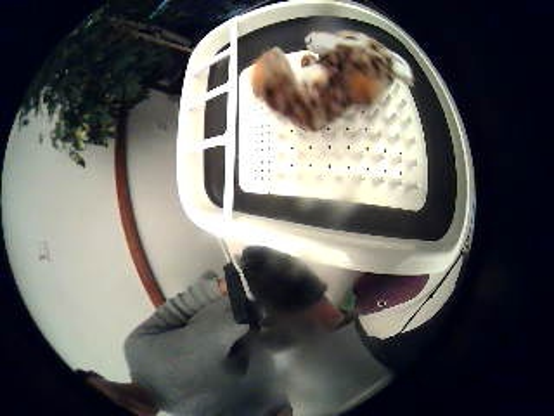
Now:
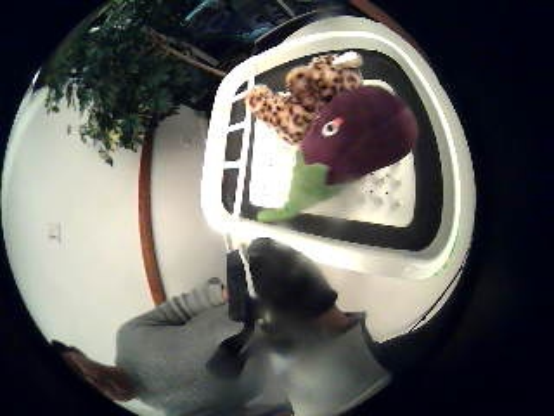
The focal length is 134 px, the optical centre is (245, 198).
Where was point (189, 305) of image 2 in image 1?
[187, 304]
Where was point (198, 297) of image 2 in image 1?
[194, 294]
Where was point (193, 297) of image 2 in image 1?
[189, 295]
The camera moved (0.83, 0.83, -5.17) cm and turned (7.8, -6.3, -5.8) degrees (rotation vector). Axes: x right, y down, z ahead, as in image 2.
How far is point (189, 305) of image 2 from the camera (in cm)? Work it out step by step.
In image 1: (187, 304)
Lens distortion: too large to triangulate
Estimated depth ~ 37.0 cm
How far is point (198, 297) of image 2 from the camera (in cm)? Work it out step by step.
In image 1: (194, 294)
Lens distortion: too large to triangulate
Estimated depth ~ 39.6 cm
